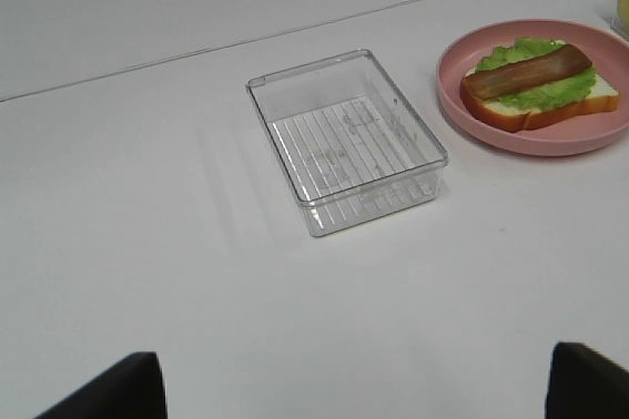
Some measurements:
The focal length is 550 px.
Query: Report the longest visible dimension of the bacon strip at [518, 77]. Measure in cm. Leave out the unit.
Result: 12.5
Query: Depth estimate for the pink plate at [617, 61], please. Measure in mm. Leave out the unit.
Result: 575
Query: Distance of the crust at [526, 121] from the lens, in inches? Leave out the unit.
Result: 20.7
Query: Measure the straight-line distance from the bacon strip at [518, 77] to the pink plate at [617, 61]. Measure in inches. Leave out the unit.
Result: 4.6
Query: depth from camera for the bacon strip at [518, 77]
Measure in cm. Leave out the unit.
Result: 54.6
